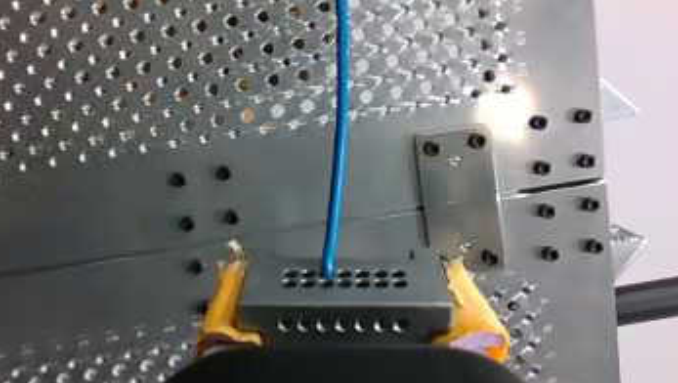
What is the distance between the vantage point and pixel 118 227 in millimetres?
396

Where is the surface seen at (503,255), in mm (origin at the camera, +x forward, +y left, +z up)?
(402, -112, -43)

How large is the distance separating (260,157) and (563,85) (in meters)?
0.205

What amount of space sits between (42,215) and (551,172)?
0.344 metres

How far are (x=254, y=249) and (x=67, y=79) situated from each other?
163 millimetres

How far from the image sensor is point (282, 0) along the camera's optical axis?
0.376 meters

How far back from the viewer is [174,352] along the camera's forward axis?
1.346 feet

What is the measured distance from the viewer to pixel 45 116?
38.3 cm

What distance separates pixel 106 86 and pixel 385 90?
7.13 inches

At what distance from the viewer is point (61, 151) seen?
386 mm

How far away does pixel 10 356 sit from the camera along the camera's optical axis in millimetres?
407

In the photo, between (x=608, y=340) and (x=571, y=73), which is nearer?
(x=571, y=73)

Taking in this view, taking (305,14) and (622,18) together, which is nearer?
(305,14)

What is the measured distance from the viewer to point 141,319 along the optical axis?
0.406m

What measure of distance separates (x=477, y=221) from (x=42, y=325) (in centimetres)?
30.7

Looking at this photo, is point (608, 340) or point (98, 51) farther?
point (608, 340)

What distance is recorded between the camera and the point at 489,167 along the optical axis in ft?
1.287

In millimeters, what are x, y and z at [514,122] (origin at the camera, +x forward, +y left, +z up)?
(394, -117, 46)

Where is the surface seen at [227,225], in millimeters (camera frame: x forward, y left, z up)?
(397, 76, -23)

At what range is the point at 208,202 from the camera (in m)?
0.395

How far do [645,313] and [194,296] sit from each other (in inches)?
13.13
